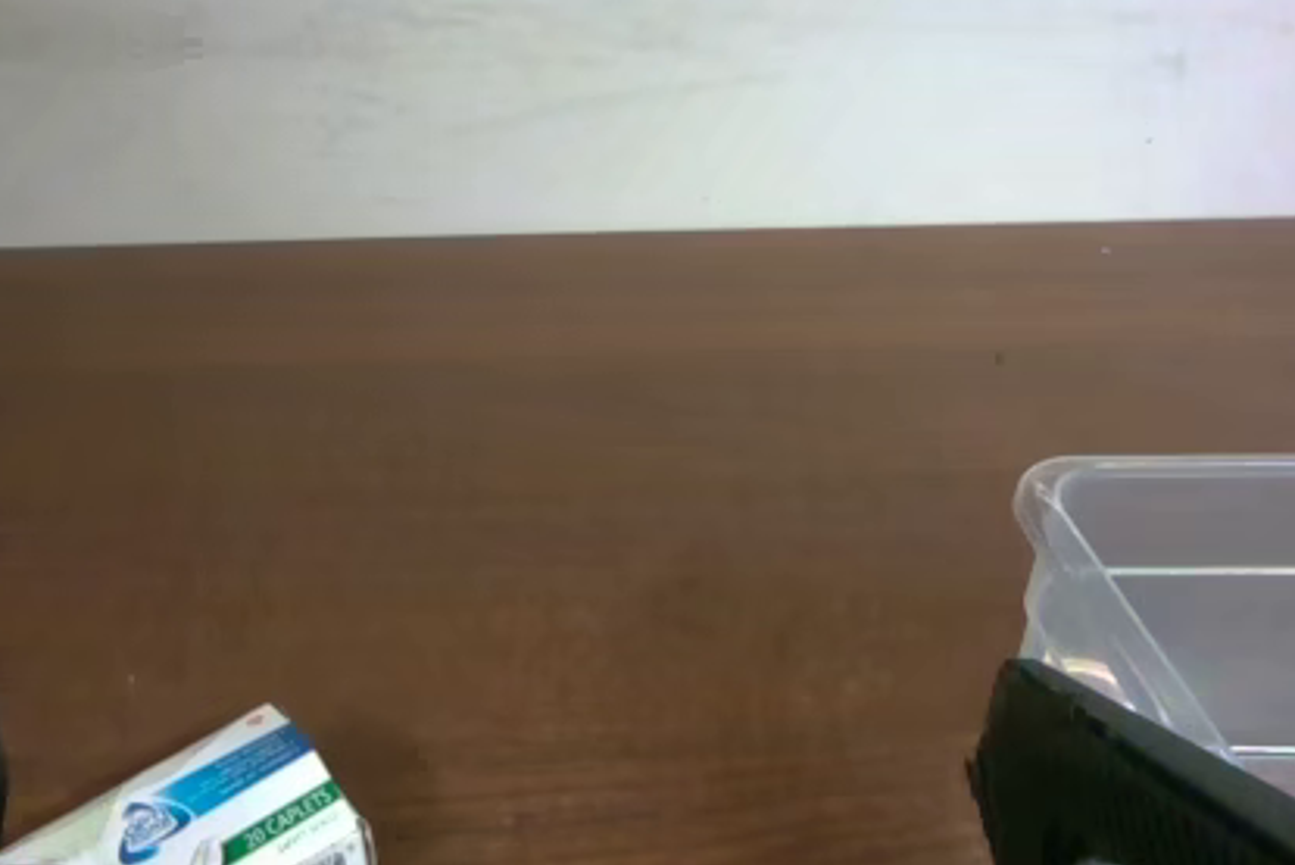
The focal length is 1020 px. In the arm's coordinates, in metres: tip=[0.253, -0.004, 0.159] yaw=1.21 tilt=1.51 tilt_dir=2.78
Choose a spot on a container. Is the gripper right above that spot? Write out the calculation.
Container: at (1262, 588)
Spot straight below the gripper: below the picture
Offset right in the picture: about 0.199 m
Offset up in the picture: about 0.135 m
Picture right, in the arm's axes = (cos(yaw), sin(yaw)) = (cos(1.21), sin(1.21)) = (0.353, 0.936)
Picture up, in the arm's axes = (-sin(yaw), cos(yaw)) = (-0.936, 0.353)
Move = offset right * picture right + offset up * picture up = 0.199 * (0.353, 0.936) + 0.135 * (-0.936, 0.353) = (-0.056, 0.234) m
Goal = tip + move = (0.253, -0.004) + (-0.056, 0.234) = (0.197, 0.230) m
Length of the move = sqrt((-0.056)^2 + 0.234^2) = 0.241 m
Lined up (within 0.02 m)? 0.241 >= 0.02, so no
